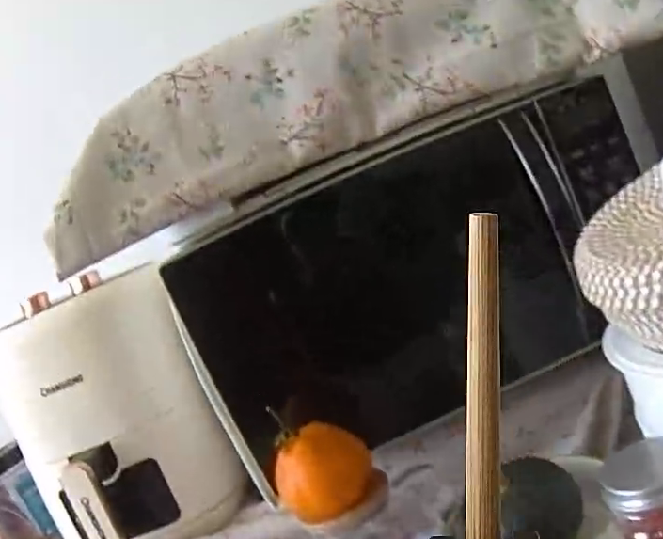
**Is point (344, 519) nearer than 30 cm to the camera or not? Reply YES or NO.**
NO

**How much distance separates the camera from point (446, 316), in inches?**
25.2

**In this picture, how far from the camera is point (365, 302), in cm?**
63.2

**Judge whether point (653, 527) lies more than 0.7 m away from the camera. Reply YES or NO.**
NO

